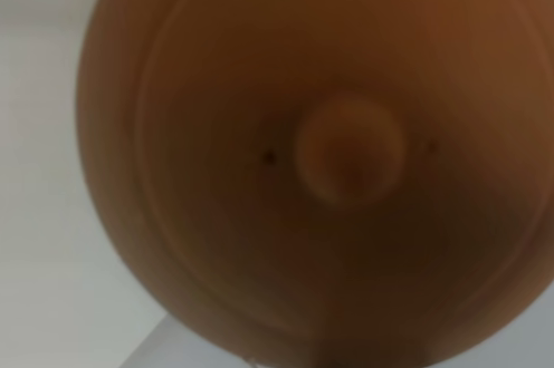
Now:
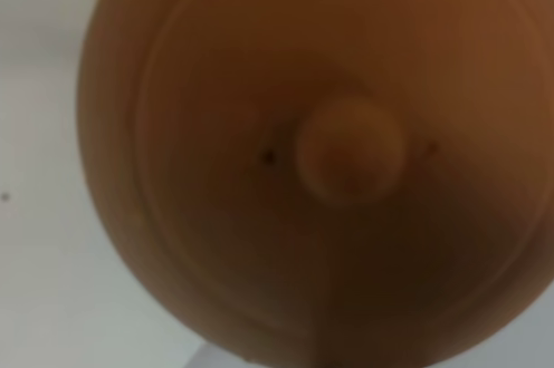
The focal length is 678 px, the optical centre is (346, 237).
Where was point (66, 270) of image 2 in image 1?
[32, 236]
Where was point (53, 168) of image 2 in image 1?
[23, 129]
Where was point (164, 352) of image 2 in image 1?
[129, 327]
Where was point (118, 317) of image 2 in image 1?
[84, 288]
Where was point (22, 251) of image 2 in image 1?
out of view
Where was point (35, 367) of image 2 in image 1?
out of view
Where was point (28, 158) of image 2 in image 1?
out of view
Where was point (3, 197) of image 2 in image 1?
out of view
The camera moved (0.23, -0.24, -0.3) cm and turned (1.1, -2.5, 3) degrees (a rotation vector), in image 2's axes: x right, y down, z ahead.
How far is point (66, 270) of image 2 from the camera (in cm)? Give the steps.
Match in image 1: (32, 236)
Lens distortion: small
Without the rotation = (32, 236) rotated by (-1.1, 2.5, -3) degrees = (68, 264)
Parallax in y = 264 - 270 = -6 px, too small to triangulate
Depth ≈ 28.1 cm
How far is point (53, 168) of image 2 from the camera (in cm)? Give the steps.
Match in image 1: (23, 129)
Lens distortion: small
Without the rotation = (23, 129) rotated by (-1.1, 2.5, -3) degrees = (55, 160)
Parallax in y = 160 - 168 = -8 px, too small to triangulate
Depth ≈ 22.8 cm
